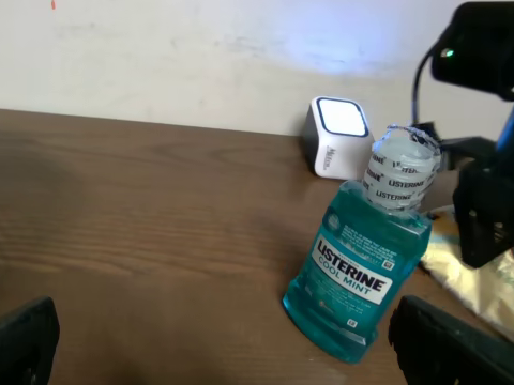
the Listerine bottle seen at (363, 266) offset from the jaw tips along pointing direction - 4.4 inches
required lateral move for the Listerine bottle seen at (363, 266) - right
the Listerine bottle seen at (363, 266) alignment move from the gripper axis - right: 3.7 inches; down: 2.8 inches
